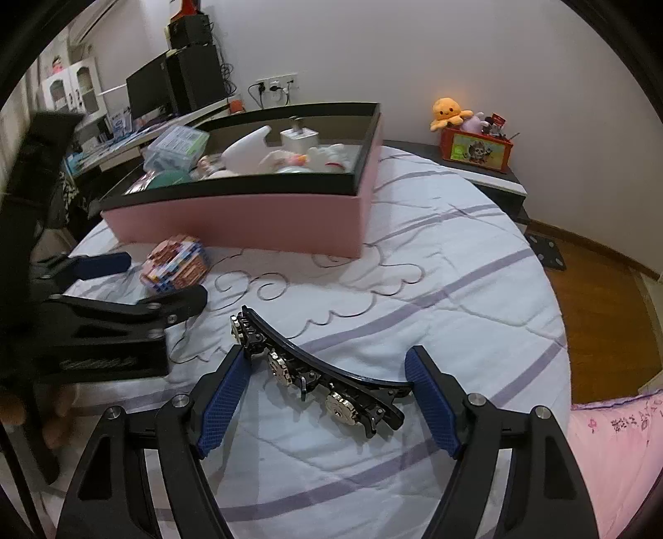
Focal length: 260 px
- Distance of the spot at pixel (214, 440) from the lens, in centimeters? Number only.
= 6.5
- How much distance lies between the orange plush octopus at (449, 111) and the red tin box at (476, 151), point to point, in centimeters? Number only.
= 20.7
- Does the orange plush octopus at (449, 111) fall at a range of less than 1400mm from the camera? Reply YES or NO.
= YES
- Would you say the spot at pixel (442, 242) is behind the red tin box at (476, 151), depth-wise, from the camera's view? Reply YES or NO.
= NO
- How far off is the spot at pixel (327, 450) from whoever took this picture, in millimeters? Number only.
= 90
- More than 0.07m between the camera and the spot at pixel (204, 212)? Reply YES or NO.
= YES
